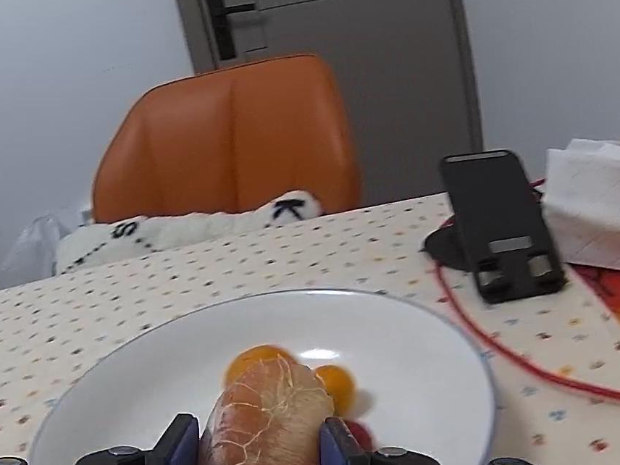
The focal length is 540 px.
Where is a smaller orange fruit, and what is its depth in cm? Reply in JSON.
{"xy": [345, 383], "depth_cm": 24.8}
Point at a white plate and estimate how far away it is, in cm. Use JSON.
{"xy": [425, 383], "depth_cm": 23.8}
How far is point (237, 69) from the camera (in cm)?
83.9
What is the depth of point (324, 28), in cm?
151.0
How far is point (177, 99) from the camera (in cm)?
86.1
